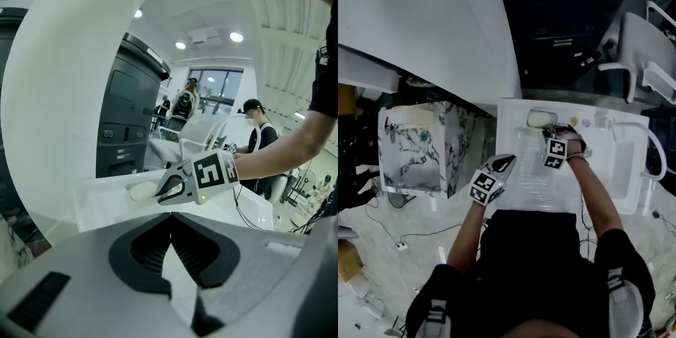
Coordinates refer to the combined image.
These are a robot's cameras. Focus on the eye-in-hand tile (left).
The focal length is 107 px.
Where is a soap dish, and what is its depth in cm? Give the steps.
Position in the image: (143, 190)
Opposite edges: (128, 196), (156, 190)
Apparent size = sqrt((156 - 128)^2 + (196 - 190)^2) = 29 px
Real size ≈ 7.5 cm
Depth = focal length * real size / apparent size = 107 * 7.5 / 29 = 27.7 cm
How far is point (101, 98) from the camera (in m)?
0.184
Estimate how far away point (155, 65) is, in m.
0.492
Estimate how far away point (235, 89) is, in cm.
434.4
